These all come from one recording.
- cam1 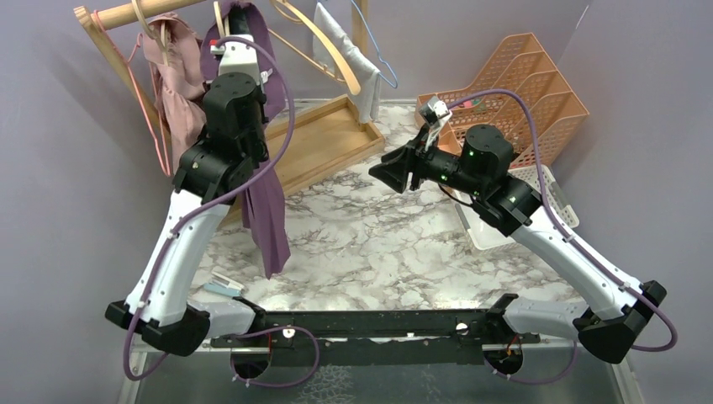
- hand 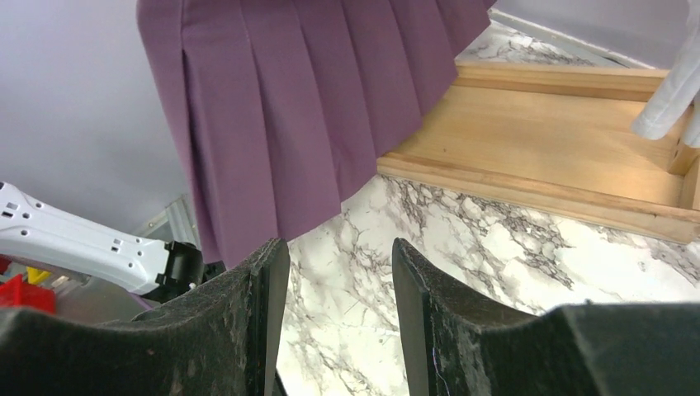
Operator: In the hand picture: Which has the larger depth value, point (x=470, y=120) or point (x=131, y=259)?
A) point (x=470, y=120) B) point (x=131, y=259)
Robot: A
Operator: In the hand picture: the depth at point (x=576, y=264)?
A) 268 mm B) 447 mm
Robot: B
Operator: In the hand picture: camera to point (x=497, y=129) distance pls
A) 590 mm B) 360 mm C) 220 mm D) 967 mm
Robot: A
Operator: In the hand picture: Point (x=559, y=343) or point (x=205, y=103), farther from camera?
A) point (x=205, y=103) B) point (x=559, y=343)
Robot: A
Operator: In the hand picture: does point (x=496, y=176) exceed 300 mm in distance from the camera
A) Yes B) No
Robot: A
